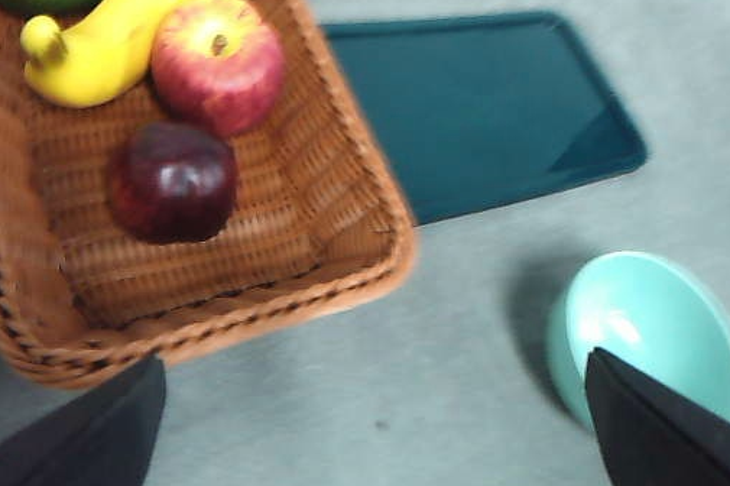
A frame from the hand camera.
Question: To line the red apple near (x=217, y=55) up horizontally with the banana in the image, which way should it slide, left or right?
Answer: Left.

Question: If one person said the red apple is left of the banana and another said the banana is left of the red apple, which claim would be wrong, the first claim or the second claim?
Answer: The first claim.

